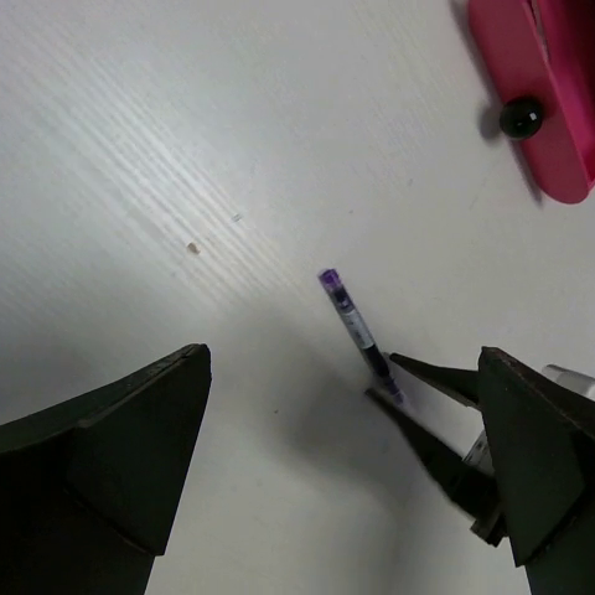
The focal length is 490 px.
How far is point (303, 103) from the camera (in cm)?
27.9
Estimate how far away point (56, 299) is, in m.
0.223
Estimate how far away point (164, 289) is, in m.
0.250
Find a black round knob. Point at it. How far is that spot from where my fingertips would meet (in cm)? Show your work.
Where the fingertips would meet: at (341, 357), depth ≈ 14.9 cm
Black round knob: at (523, 114), depth ≈ 34.2 cm
Forward = object depth − fingertip depth = 34.2 − 14.9 = 19.3 cm
Right of the fingertips ≈ 12.2 cm
Down from the fingertips ≈ -14.9 cm
Straight-line distance = √(forward² + right² + down²) = √(19.3² + 12.2² + (-14.9)²) = 27.3 cm
